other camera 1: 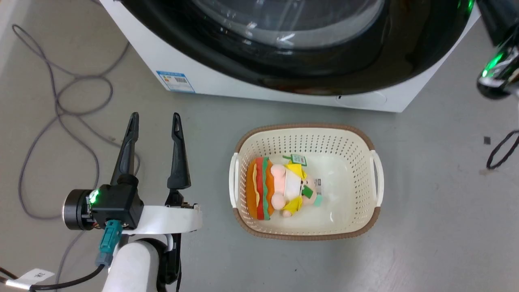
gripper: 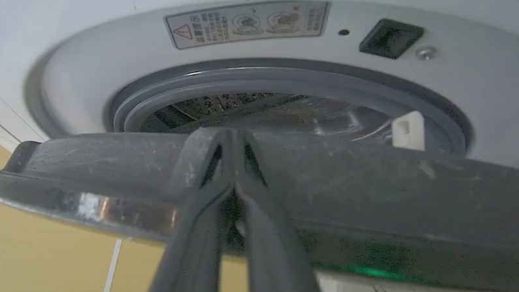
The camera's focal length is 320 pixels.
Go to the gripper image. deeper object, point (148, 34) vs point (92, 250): Point (92, 250)
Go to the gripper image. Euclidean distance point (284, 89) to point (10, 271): 109.3 centimetres
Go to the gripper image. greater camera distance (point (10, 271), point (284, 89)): Point (10, 271)
